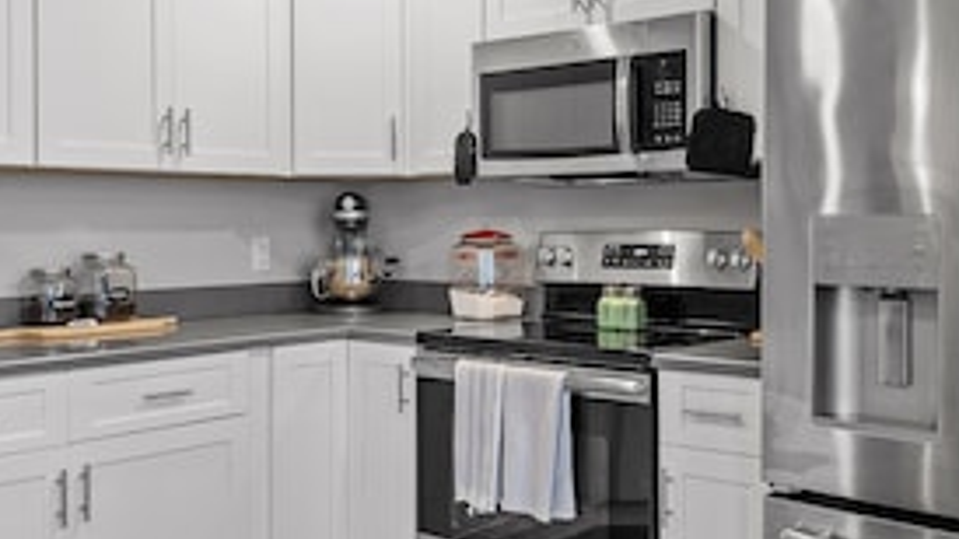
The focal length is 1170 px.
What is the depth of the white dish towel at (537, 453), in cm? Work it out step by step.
Opposite edges: (541, 367), (538, 521)
True size ≈ 38.2 cm
Size in pixels = √((541 - 538)² + (521 - 367)²) = 154 px
Depth = focal length × true size / size in pixels = 1170 × 38.2 / 154 = 290.2 cm
